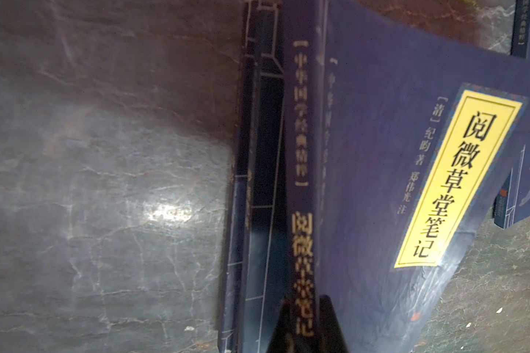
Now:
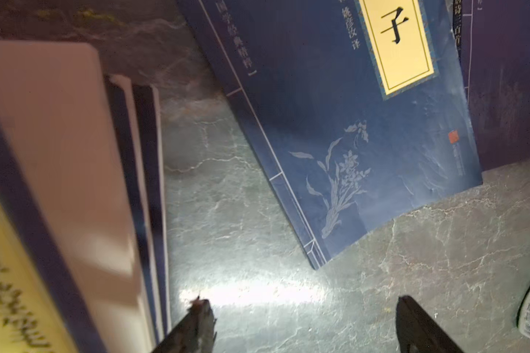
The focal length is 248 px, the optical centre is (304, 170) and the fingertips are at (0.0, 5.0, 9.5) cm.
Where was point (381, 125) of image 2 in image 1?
out of view
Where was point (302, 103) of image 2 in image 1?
out of view
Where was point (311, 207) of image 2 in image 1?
[524, 180]
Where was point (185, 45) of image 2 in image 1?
[504, 32]
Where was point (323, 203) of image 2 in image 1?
out of view
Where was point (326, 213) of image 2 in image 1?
out of view
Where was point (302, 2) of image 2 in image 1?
out of view
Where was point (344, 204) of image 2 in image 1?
out of view
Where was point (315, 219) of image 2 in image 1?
[522, 190]
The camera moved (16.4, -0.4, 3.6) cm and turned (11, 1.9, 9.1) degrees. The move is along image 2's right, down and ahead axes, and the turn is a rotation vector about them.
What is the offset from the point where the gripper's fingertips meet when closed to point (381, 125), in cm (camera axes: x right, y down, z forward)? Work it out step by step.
Match in image 1: out of view, so can't triangulate
Depth ≈ 15.9 cm
Right of the camera ≈ 4.9 cm
Down from the camera ≈ -2.7 cm
Offset = (right, down, depth) - fingertips = (4.9, -2.7, 15.9) - (0.0, 5.0, 9.5) = (4.9, -7.7, 6.4) cm
Between the fingers? no
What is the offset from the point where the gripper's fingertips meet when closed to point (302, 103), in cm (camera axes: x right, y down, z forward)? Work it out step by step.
Match in image 1: out of view, so can't triangulate
Depth ≈ 14.5 cm
Right of the camera ≈ -0.1 cm
Down from the camera ≈ -3.7 cm
Offset = (right, down, depth) - fingertips = (-0.1, -3.7, 14.5) - (0.0, 5.0, 9.5) = (-0.1, -8.7, 5.0) cm
Between the fingers? no
